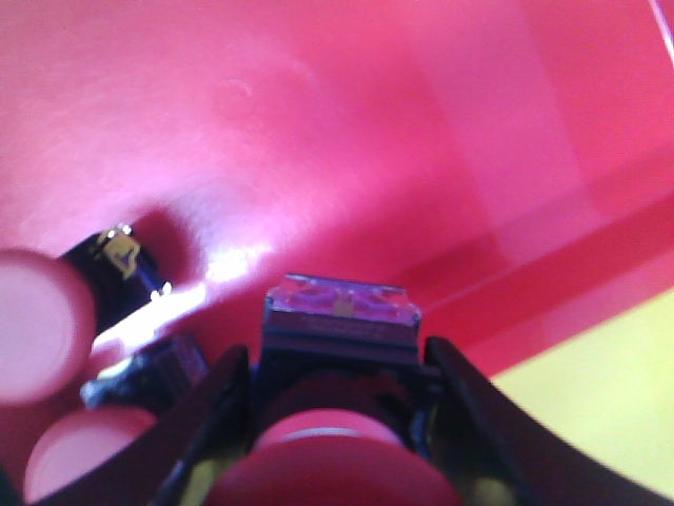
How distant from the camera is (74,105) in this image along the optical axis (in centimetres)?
20.1

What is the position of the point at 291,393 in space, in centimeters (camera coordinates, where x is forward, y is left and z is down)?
(9.1, 0.7, 2.7)

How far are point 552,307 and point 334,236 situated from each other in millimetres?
86

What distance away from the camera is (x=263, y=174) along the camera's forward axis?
20.7cm

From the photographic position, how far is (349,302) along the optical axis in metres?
0.118

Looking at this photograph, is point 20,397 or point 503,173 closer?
point 20,397

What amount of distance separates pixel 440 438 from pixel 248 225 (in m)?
0.130

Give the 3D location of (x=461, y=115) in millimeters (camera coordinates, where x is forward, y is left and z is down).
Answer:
(212, -52, -51)

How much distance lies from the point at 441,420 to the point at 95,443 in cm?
8.9

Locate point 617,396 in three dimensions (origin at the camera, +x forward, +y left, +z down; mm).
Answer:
(227, -123, 68)

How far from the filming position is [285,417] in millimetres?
84

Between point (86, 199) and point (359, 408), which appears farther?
point (86, 199)

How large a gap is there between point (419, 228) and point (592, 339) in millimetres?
90

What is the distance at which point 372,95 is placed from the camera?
8.20 inches

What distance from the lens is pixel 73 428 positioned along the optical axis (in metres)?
0.132

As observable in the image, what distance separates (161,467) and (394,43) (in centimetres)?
18.2

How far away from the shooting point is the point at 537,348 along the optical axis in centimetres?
19.0

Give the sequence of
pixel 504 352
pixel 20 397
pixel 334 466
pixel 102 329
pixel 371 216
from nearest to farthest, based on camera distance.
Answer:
pixel 334 466 → pixel 20 397 → pixel 102 329 → pixel 504 352 → pixel 371 216

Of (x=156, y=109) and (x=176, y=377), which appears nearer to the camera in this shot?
(x=176, y=377)

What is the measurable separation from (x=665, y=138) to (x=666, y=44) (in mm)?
39

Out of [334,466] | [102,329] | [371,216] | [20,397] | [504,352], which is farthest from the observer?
[371,216]

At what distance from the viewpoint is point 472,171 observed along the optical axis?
0.214 metres

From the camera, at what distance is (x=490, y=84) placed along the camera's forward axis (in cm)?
21.2
